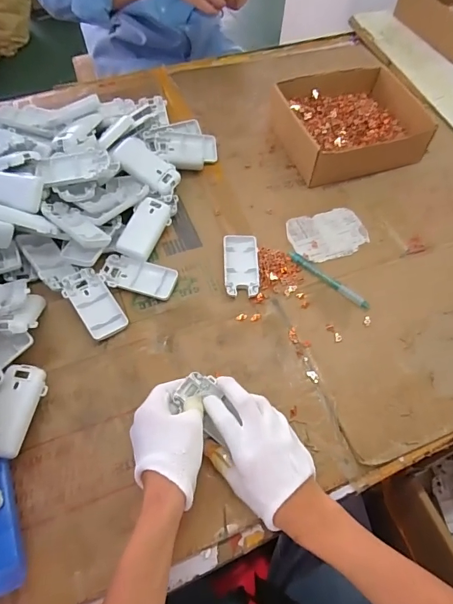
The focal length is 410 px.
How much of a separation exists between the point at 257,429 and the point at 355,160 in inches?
17.42

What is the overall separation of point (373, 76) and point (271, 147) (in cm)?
22.1

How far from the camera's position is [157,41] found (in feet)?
2.864

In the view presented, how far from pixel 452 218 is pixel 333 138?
0.229 metres

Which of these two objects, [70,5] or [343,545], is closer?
[343,545]

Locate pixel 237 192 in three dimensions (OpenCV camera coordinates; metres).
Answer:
(0.017, -0.166, 0.622)

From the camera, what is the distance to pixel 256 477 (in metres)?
0.374

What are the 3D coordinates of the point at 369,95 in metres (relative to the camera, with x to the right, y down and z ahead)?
(0.251, -0.362, 0.718)

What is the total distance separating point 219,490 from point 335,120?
23.59 inches

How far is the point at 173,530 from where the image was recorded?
13.82 inches

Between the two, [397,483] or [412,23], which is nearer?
[397,483]

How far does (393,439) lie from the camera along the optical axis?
454 millimetres

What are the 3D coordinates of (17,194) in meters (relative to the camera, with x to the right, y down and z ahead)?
(-0.253, -0.130, 0.505)

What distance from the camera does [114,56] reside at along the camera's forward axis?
904 millimetres

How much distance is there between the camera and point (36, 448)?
0.435 m

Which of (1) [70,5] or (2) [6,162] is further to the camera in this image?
(1) [70,5]

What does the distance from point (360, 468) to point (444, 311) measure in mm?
247

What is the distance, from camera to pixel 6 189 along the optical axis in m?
0.509

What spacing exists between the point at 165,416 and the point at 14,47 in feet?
6.550

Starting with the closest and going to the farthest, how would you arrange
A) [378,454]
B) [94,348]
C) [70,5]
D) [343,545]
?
[343,545] < [378,454] < [94,348] < [70,5]

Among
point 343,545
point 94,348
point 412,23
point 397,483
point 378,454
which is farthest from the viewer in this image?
point 412,23

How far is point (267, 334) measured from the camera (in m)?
0.504

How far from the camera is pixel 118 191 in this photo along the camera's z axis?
1.877 ft
